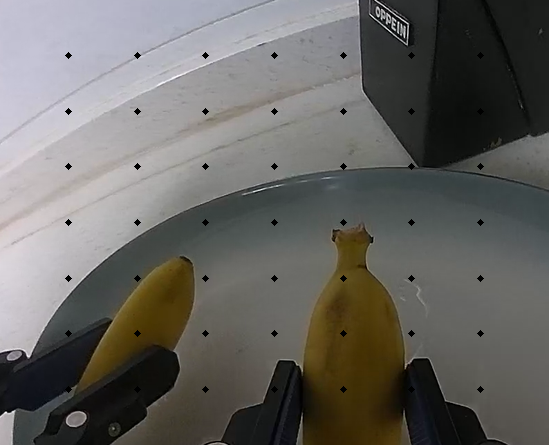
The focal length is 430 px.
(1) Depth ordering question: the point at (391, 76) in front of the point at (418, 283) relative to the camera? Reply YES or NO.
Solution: NO
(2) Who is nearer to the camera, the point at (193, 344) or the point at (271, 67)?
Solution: the point at (193, 344)
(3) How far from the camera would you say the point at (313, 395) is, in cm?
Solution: 10.3cm
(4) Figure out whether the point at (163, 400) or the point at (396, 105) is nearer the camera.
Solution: the point at (163, 400)
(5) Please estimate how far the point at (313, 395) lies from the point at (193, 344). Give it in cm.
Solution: 9.0cm
